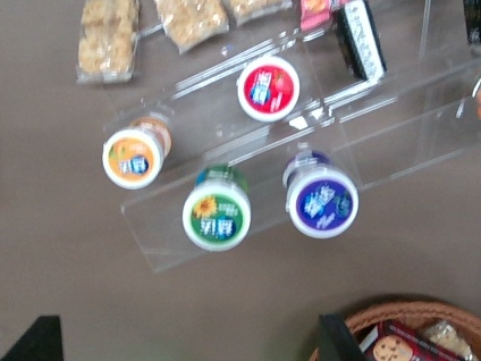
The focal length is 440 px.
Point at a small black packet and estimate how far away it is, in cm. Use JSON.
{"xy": [356, 32], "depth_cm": 39.6}
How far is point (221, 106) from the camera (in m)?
0.56
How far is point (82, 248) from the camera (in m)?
0.62
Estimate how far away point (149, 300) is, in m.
0.64
